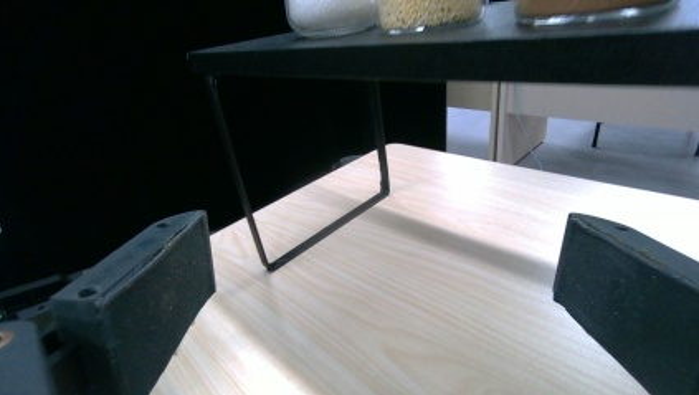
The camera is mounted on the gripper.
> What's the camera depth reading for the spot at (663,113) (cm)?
Roughly 124.8 cm.
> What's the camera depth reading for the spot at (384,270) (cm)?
Roughly 35.7 cm.
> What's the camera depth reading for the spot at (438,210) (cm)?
Roughly 43.9 cm.
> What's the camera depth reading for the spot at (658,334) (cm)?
Roughly 6.3 cm.
